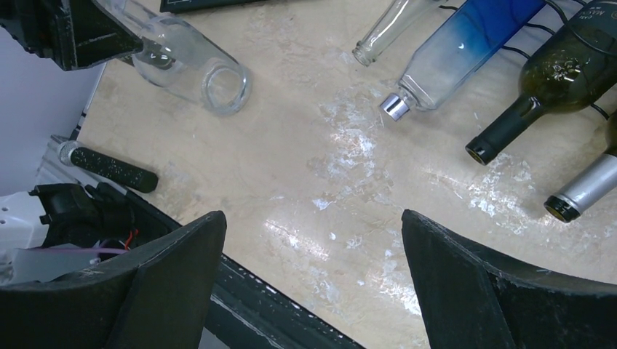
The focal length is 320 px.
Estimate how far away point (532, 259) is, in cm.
34.9
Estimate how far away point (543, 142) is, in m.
0.36
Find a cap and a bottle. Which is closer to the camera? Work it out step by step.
Cap: pixel (393, 105), depth: about 35.0 cm
Bottle: pixel (568, 73), depth: about 29.3 cm
Comparison: 29.3 < 35.0
Closer: bottle
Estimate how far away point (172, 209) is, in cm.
54.2
